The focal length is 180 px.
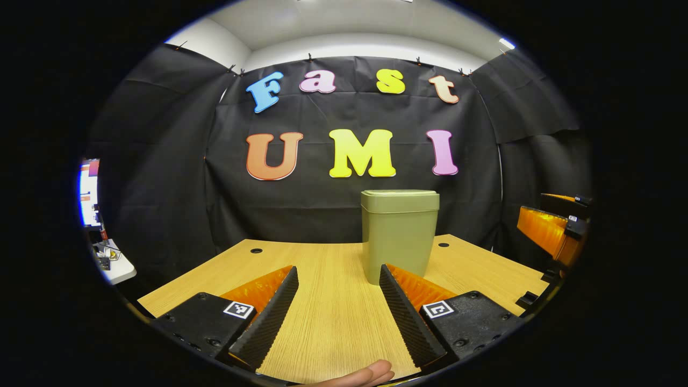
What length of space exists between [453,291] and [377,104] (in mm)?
1033

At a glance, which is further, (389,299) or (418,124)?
(418,124)

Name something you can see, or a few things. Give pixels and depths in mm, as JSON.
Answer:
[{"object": "garbage bin", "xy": [399, 236], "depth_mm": 374}, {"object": "wooden table", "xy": [328, 316], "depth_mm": 276}]

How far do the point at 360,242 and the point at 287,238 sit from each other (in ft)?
1.155

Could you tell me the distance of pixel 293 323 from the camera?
24.5cm

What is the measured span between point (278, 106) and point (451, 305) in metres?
1.055

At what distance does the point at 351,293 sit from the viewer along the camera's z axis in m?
0.369

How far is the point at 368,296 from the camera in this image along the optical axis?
1.148 feet

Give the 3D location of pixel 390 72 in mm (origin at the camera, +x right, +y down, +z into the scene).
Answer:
(315, -925, 787)

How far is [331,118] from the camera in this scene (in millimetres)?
824

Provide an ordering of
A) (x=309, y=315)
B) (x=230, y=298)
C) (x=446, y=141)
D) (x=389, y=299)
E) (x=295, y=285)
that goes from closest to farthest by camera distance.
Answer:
(x=230, y=298) → (x=389, y=299) → (x=295, y=285) → (x=309, y=315) → (x=446, y=141)

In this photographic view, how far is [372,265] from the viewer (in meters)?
0.400

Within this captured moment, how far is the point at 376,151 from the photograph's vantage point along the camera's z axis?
2.767 feet

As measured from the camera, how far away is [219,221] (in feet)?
2.373

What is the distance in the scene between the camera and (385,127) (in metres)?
0.846

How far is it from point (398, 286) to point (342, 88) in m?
1.076

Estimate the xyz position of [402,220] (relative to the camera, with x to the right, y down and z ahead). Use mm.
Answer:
(138, 56, 367)

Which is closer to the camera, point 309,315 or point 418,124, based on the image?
point 309,315
